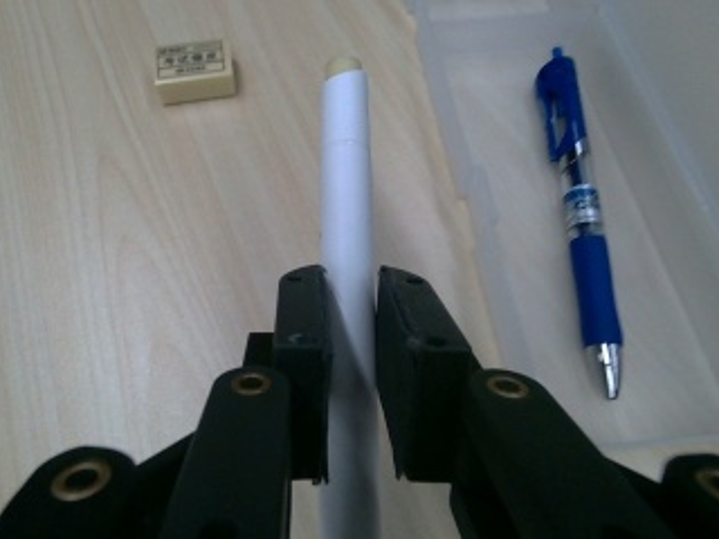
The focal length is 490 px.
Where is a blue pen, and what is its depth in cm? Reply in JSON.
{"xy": [558, 84], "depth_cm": 19.8}
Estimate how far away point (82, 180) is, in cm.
19.1
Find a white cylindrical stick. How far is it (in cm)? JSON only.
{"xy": [349, 492], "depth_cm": 7.9}
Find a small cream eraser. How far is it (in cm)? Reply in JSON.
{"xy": [194, 64], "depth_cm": 20.0}
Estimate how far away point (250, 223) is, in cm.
18.3
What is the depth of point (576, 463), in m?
0.051
